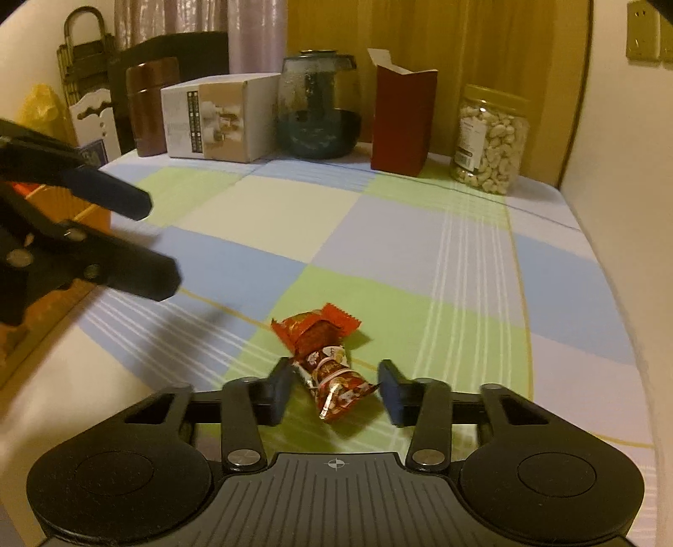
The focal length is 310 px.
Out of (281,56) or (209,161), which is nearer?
(209,161)

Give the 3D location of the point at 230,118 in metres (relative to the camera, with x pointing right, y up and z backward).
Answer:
(-0.155, 0.257, -0.398)

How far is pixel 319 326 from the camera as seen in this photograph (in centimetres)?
17.6

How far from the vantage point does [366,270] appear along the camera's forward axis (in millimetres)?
243

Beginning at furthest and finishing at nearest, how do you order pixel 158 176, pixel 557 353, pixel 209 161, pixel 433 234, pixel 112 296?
pixel 209 161, pixel 158 176, pixel 433 234, pixel 112 296, pixel 557 353

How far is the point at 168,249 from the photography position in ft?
0.878

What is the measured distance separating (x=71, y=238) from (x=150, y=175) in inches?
17.59

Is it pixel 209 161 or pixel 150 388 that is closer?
pixel 150 388

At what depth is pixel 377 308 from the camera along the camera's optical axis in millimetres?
212

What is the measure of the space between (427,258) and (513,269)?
8.2cm

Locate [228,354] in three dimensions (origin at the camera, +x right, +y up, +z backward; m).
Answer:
(-0.065, -0.038, -0.180)

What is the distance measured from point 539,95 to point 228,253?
504mm

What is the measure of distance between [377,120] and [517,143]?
0.186m

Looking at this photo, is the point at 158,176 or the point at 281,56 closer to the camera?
the point at 158,176

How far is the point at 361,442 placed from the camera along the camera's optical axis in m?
0.141

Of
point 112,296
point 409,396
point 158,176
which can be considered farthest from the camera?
point 158,176

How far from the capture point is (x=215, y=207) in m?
0.329

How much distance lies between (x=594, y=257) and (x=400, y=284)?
26.0cm

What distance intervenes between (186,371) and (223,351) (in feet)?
0.087

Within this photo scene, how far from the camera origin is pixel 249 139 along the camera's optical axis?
16.59 inches

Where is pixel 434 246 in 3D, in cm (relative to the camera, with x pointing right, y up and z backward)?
(8.9, 4.0, -27.1)

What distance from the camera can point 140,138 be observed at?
0.484 metres

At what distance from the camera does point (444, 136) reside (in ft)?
1.492
